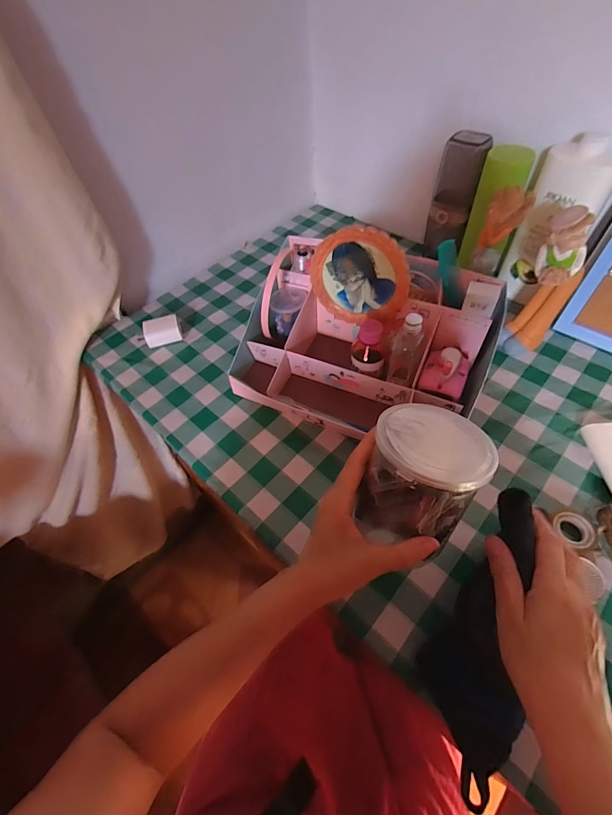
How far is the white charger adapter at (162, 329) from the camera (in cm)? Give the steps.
Edges: (143, 336), (180, 326)
True size ≈ 6.3 cm
Size in pixels = √((180 - 143)² + (336 - 326)²) = 38 px
Focal length ≈ 360 px
Distance from the camera = focal length × true size / size in pixels = 360 × 6.3 / 38 = 59.7 cm
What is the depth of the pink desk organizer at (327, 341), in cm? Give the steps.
Edges: (252, 309), (486, 376)
True size ≈ 32.5 cm
Size in pixels = √((486 - 252)² + (376 - 309)²) = 243 px
Distance from the camera = focal length × true size / size in pixels = 360 × 32.5 / 243 = 48.1 cm
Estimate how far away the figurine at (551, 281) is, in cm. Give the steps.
Edges: (582, 205), (517, 356)
True size ≈ 21.3 cm
Size in pixels = √((582 - 517)² + (356 - 205)²) = 164 px
Distance from the camera = focal length × true size / size in pixels = 360 × 21.3 / 164 = 46.8 cm
